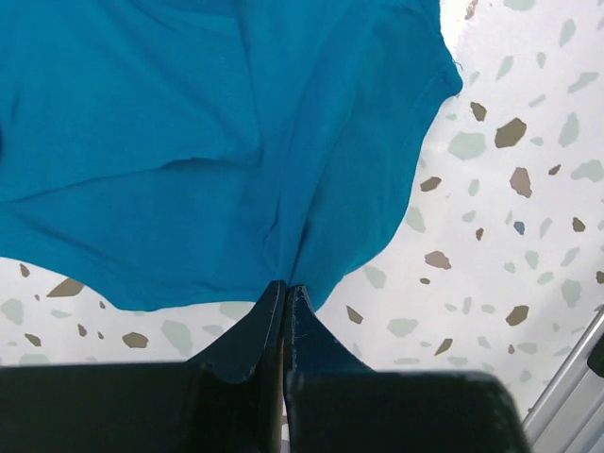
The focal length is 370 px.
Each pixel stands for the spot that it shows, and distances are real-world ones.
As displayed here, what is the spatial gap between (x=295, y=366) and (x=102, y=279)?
0.236 metres

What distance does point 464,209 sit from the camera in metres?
0.248

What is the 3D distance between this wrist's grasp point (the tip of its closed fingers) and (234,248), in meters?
0.114

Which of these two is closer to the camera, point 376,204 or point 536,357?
point 376,204

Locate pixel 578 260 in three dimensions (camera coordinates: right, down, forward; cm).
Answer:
(19.4, 2.2, 26.1)

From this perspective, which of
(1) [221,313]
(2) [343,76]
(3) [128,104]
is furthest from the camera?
(1) [221,313]

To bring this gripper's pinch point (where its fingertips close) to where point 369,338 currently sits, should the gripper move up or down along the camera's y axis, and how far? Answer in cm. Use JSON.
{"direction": "down", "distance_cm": 5.9}

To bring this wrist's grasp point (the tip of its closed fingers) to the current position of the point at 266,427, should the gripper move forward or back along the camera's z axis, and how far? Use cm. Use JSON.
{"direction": "back", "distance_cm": 8.5}

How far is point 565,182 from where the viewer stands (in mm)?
243

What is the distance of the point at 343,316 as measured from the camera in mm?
274

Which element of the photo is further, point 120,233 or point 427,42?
point 120,233

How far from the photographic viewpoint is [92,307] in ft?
0.880

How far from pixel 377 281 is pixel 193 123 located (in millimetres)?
163

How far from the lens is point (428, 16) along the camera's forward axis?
205mm

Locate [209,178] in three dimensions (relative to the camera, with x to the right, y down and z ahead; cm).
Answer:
(-6.4, -3.3, 23.7)

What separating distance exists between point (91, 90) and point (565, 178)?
0.306 m

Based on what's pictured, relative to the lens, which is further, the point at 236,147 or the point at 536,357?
the point at 536,357

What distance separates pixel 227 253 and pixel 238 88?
108 mm

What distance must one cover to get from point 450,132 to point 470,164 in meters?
0.026

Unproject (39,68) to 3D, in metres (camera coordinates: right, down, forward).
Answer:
(-0.158, -0.095, 0.214)

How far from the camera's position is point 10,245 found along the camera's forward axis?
24.9 cm

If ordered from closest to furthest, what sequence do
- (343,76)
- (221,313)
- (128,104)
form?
(343,76) < (128,104) < (221,313)

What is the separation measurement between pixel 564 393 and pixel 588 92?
0.761 feet

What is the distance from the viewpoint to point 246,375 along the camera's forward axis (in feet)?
0.201

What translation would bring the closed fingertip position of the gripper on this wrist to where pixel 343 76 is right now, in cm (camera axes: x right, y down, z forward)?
(2.7, -10.6, 4.9)

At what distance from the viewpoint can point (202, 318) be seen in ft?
0.895

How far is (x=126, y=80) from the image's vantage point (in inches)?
8.49
